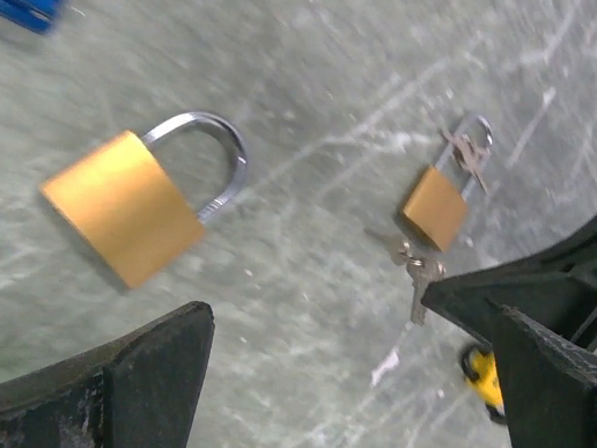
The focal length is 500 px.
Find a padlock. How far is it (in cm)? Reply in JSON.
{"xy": [111, 193], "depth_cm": 24.4}
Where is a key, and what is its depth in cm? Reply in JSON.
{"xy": [425, 269], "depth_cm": 30.5}
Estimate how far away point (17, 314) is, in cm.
24.4
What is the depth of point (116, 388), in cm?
9.3
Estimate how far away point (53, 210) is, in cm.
24.5
